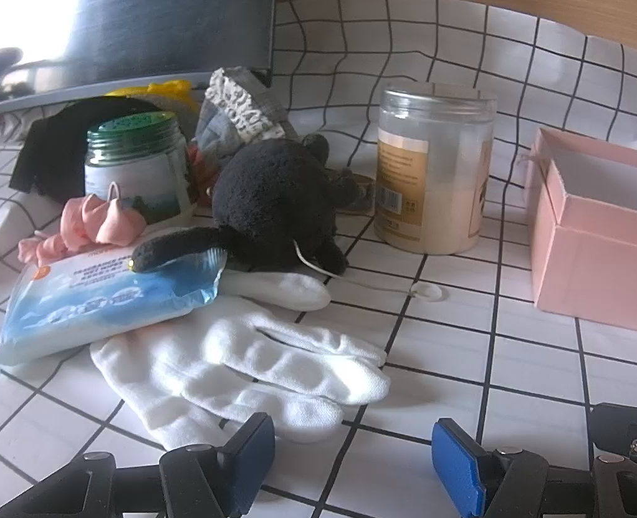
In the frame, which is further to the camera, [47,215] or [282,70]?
[282,70]

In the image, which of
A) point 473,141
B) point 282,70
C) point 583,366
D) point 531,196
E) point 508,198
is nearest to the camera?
point 583,366

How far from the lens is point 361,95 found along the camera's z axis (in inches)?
17.00

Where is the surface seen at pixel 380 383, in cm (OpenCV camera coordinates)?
(2.5, 5.0, 18.2)

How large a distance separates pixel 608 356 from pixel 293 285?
165 mm

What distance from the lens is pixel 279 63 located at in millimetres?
479

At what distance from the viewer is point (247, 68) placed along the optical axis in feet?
1.205

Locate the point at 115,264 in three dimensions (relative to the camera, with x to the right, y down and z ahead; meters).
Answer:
(-0.110, 0.001, 0.236)

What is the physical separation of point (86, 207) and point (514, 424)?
24.8 cm

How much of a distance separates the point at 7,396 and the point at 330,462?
6.14 inches

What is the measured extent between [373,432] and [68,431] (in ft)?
0.413

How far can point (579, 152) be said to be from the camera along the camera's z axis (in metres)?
0.356

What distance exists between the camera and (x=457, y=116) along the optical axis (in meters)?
0.256

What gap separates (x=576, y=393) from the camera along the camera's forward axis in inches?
7.12

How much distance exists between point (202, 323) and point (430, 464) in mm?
118

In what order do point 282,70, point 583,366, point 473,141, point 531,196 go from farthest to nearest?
point 282,70, point 531,196, point 473,141, point 583,366

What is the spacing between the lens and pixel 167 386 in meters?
0.183

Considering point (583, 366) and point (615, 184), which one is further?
point (615, 184)

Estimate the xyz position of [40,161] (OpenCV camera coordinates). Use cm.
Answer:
(-21.8, -8.2, 31.5)

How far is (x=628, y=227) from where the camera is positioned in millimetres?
198

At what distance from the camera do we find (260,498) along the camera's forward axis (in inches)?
5.57

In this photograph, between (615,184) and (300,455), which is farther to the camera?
(615,184)

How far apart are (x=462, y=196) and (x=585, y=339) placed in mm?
114
